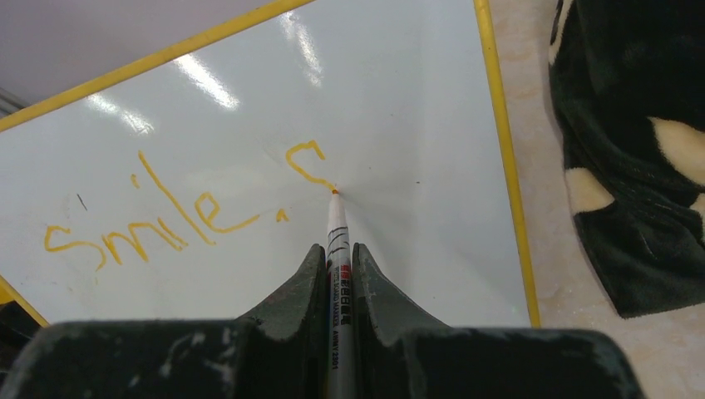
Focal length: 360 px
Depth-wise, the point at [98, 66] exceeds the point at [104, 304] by 0.35 meters.
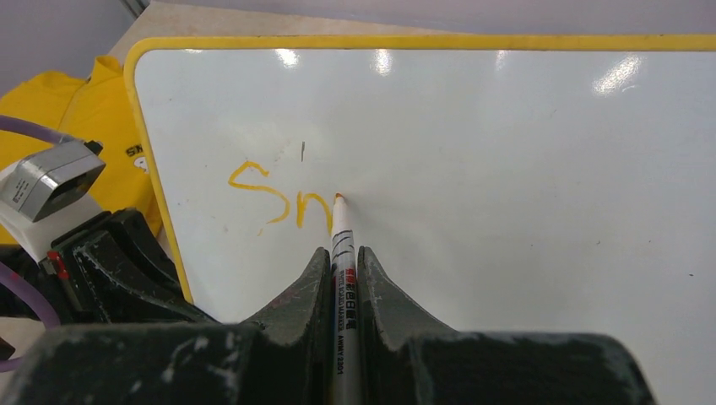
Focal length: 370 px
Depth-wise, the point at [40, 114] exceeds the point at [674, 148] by 0.29 meters.
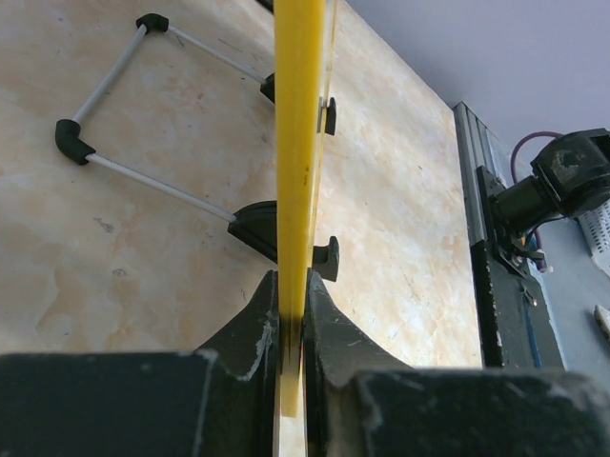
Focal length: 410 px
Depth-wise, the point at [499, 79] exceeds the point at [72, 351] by 0.61 meters.
